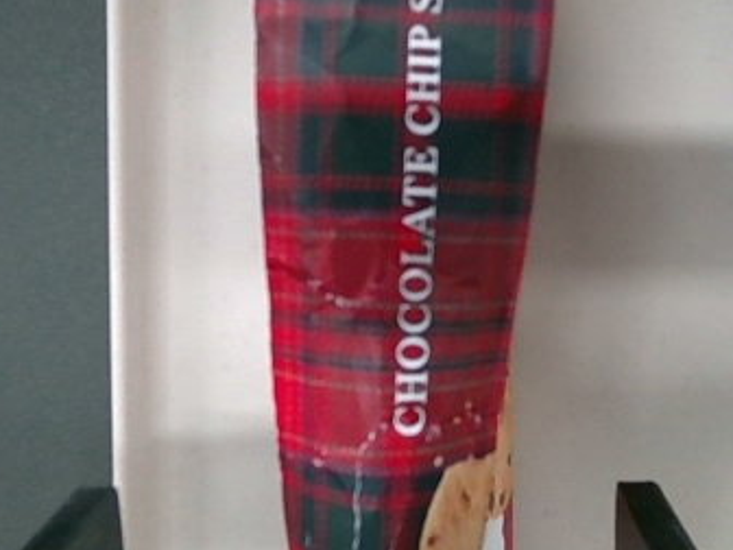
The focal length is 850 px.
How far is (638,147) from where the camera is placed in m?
0.19

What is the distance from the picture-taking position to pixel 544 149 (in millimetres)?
190

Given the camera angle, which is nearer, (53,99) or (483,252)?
(483,252)

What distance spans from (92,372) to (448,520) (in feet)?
0.36

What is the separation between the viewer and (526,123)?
4.57 inches

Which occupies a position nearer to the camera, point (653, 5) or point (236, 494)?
point (653, 5)

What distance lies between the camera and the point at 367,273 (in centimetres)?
12.2

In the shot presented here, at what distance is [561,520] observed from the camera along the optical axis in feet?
0.68

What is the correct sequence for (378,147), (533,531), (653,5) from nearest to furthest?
(378,147), (653,5), (533,531)

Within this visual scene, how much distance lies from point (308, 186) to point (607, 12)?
0.333ft

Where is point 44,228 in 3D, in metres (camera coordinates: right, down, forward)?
(-0.076, -0.011, 0.205)

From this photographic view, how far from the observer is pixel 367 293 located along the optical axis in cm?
12.3

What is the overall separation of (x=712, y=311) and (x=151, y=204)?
0.436ft

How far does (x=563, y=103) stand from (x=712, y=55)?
35 millimetres

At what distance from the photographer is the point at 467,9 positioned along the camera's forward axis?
0.11m

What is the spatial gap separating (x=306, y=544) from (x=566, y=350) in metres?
0.09

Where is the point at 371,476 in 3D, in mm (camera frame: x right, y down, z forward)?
(1, 30, 129)

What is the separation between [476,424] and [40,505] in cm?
13.4

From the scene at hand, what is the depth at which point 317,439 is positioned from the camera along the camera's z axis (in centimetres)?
13.2

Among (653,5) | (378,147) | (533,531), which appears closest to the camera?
(378,147)

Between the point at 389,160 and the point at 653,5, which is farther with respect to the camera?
the point at 653,5

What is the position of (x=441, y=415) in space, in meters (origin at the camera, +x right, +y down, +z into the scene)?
(0.011, 0.021, 0.128)

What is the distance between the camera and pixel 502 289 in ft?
0.41
